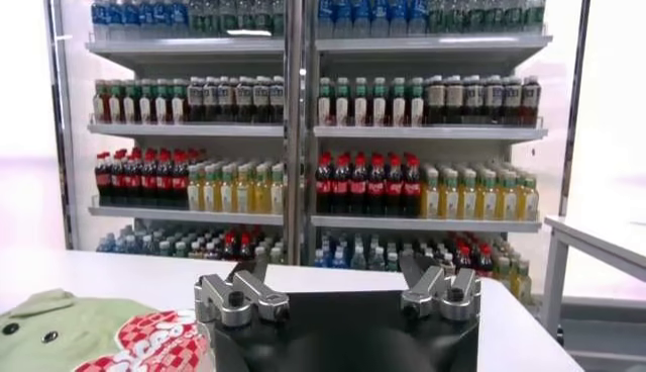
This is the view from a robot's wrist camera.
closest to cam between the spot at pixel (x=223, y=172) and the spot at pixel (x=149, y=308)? the spot at pixel (x=149, y=308)
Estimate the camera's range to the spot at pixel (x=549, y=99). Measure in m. 1.52m
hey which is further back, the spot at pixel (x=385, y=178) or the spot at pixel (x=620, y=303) the spot at pixel (x=620, y=303)
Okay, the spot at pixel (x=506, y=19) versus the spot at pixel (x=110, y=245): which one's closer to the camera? the spot at pixel (x=506, y=19)
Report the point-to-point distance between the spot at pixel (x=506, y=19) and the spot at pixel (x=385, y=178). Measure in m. 0.76m
